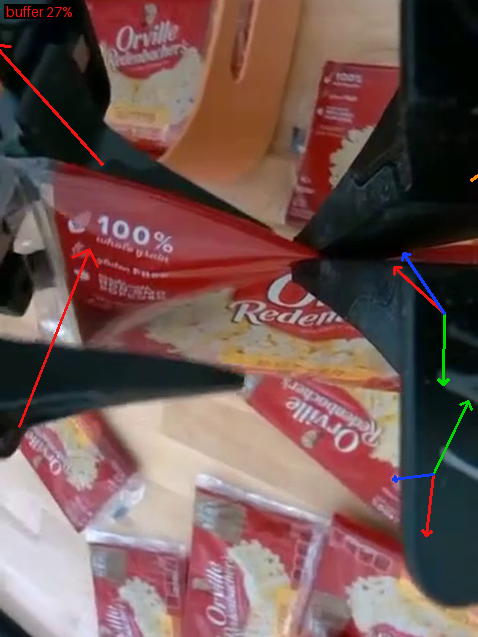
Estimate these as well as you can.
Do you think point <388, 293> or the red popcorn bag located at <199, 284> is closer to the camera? point <388, 293>
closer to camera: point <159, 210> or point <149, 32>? point <159, 210>
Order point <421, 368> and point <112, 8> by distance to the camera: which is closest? point <421, 368>
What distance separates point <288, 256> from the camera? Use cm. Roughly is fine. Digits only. 10
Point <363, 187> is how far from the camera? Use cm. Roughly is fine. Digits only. 7
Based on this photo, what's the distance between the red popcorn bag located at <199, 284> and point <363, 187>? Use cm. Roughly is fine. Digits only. 5
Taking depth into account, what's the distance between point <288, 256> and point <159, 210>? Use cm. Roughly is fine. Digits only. 3
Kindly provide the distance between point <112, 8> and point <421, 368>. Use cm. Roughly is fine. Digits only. 37
